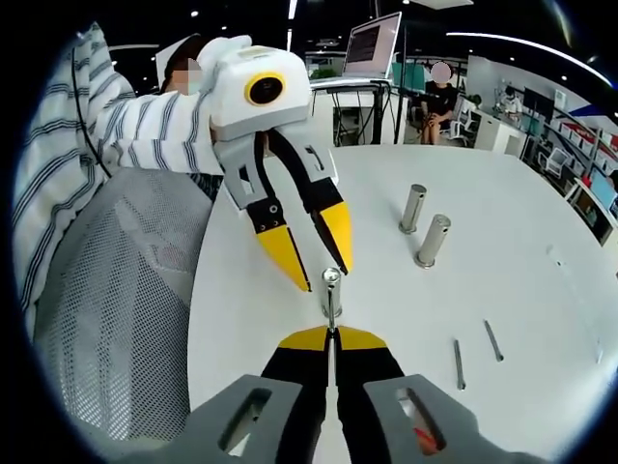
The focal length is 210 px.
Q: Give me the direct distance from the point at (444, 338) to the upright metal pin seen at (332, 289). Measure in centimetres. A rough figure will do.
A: 13
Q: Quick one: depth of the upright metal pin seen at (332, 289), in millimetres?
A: 139
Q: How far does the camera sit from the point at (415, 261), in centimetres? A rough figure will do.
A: 22
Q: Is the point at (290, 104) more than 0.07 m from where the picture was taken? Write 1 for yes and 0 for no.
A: 1
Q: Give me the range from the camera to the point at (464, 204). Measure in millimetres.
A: 301
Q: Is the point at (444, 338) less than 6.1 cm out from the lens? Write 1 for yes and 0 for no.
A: 0
